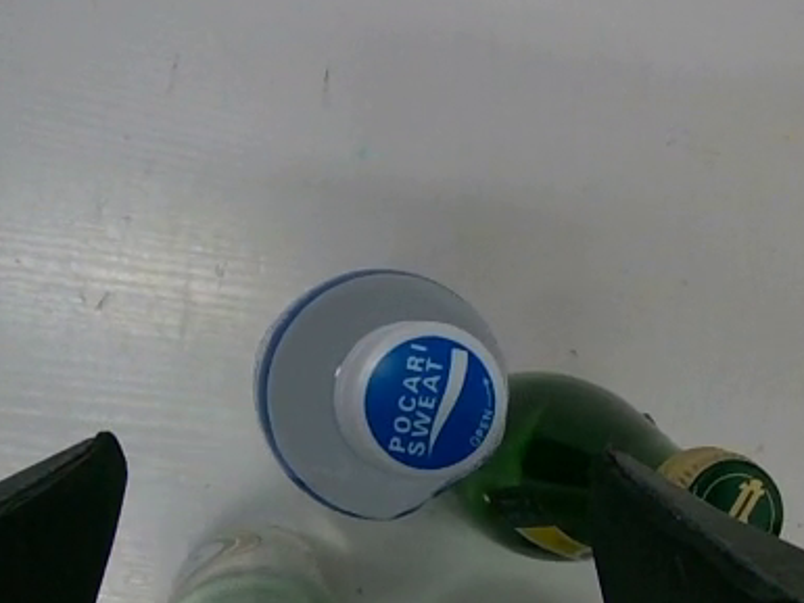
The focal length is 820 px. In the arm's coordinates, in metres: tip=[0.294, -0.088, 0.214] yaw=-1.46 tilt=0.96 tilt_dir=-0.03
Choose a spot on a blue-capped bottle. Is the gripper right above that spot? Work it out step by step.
Blue-capped bottle: at (381, 391)
Going straight down, the gripper lands at: (347, 461)
Gap right in the picture ≈ 0.005 m
Gap up in the picture ≈ 0.014 m
Picture right, in the arm's axes = (cos(yaw), sin(yaw)) = (cos(-1.46), sin(-1.46)) = (0.111, -0.994)
Picture up, in the arm's axes = (-sin(yaw), cos(yaw)) = (0.994, 0.111)
Move = gap right × picture right + gap up × picture up = 0.005 × (0.111, -0.994) + 0.014 × (0.994, 0.111) = (0.014, -0.003) m
Goal = tip + move = (0.294, -0.088) + (0.014, -0.003) = (0.308, -0.091) m
Distance to move = √(0.014² + (-0.003)²) = 0.014 m
Lined up (within 0.02 m)? 0.014 < 0.02, so yes
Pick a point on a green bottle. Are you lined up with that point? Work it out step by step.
Green bottle: at (529, 495)
Going straight down, the gripper lands at: (347, 461)
Gap right in the picture ≈ 0.069 m
Gap up in the picture ≈ -0.015 m
Picture right, in the arm's axes = (cos(yaw), sin(yaw)) = (cos(-1.46), sin(-1.46)) = (0.111, -0.994)
Picture up, in the arm's axes = (-sin(yaw), cos(yaw)) = (0.994, 0.111)
Move = gap right × picture right + gap up × picture up = 0.069 × (0.111, -0.994) + (-0.015) × (0.994, 0.111) = (-0.007, -0.070) m
Goal = tip + move = (0.294, -0.088) + (-0.007, -0.070) = (0.287, -0.158) m
Distance to move = √((-0.007)² + (-0.070)²) = 0.070 m
Lined up (within 0.02 m)? 0.070 ≥ 0.02, so no
